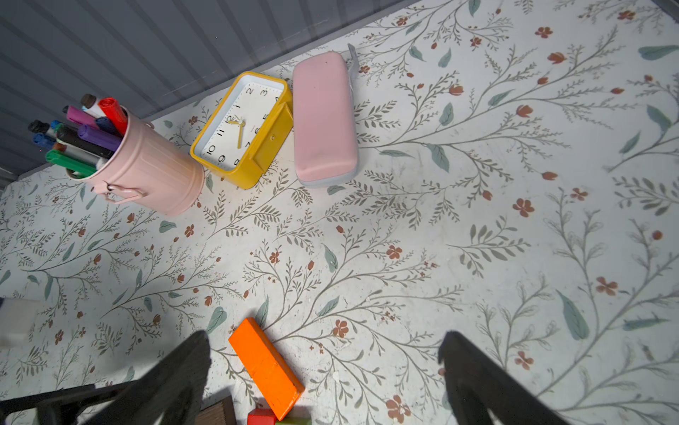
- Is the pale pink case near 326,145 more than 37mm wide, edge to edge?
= Yes
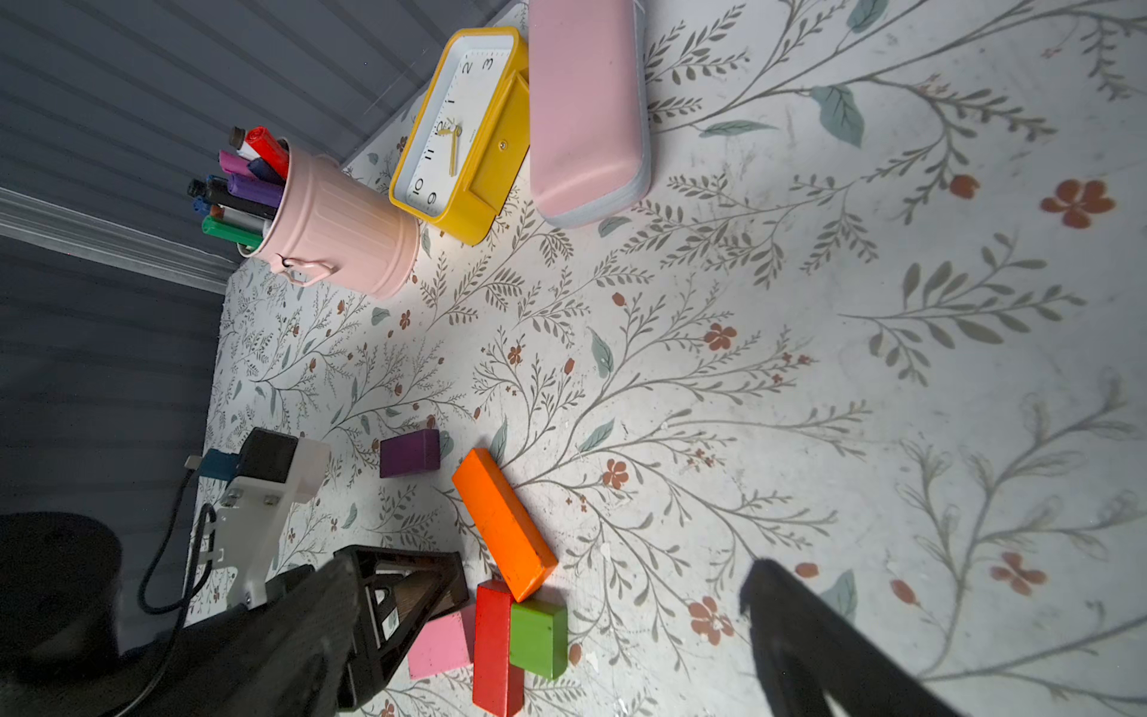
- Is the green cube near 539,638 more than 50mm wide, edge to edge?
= No
